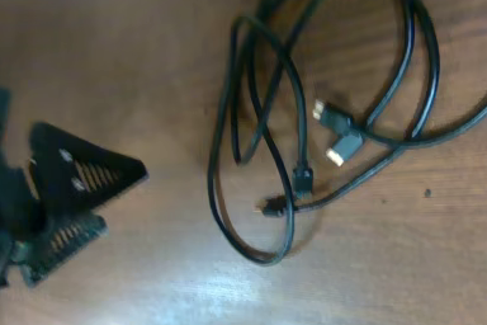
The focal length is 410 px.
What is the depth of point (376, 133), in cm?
27.2
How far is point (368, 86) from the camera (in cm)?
27.6
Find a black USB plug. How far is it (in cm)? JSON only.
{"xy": [335, 119], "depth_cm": 27.5}
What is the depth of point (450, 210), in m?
0.254
